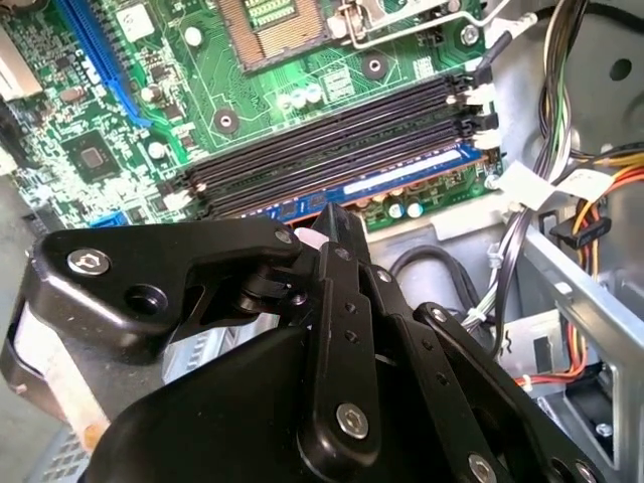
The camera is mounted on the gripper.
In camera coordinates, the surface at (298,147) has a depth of 194 millimetres.
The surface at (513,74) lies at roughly 194 millimetres from the camera.
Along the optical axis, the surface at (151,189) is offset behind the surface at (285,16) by 36 millimetres.
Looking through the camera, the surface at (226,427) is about 60 millimetres away.
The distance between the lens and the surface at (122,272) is 70 millimetres.
